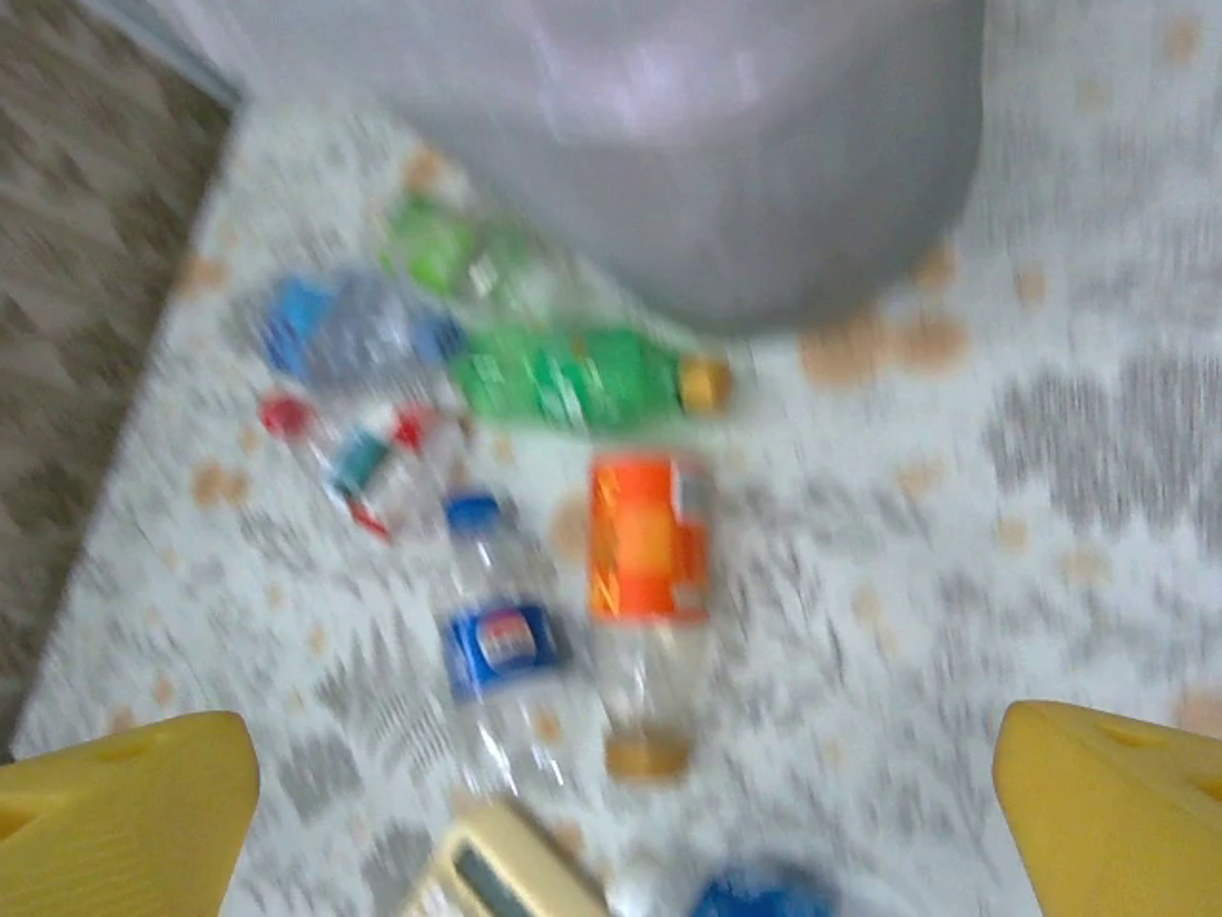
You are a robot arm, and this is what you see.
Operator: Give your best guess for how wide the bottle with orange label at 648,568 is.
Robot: Best guess: 0.053 m.
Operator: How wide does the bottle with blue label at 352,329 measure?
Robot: 0.082 m wide.
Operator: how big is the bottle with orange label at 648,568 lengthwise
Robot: It comes to about 0.148 m.
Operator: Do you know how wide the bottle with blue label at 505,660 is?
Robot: Close to 0.058 m.
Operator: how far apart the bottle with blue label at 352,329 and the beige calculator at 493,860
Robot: 0.339 m or so.
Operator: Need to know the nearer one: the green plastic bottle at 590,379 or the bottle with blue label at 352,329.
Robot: The closer one is the green plastic bottle.
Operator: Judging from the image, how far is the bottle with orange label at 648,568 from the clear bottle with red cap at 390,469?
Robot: I get 0.208 m.
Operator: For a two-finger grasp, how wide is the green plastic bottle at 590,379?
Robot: About 0.053 m, judging by the image.
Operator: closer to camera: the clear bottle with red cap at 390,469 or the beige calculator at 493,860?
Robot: Closer: the beige calculator
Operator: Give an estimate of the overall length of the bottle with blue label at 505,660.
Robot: close to 0.164 m
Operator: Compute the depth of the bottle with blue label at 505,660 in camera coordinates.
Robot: I'd say 0.364 m.
